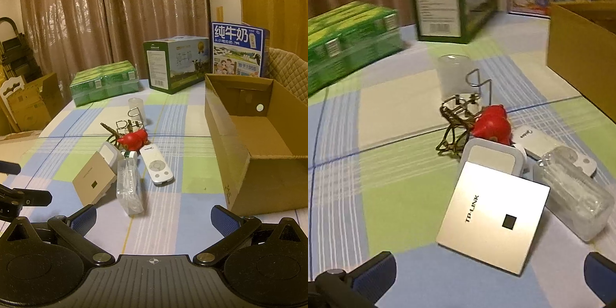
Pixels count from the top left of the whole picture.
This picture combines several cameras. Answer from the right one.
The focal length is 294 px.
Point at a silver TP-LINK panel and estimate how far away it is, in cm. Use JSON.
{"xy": [495, 222], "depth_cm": 27.5}
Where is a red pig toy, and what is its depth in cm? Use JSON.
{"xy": [493, 124], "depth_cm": 35.1}
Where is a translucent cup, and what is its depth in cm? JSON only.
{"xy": [453, 75], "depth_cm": 40.6}
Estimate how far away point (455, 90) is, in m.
0.425
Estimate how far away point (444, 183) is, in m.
0.342
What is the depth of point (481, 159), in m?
0.301
